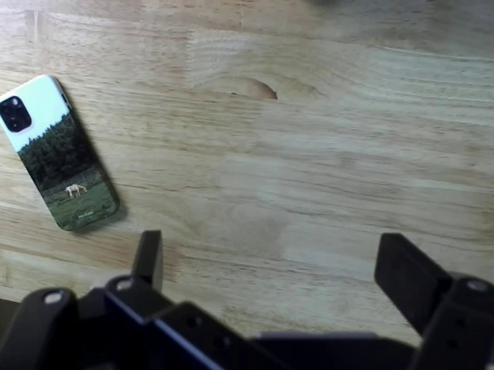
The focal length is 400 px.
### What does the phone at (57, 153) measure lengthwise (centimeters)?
15.5 cm

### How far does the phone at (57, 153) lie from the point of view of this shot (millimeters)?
395 mm

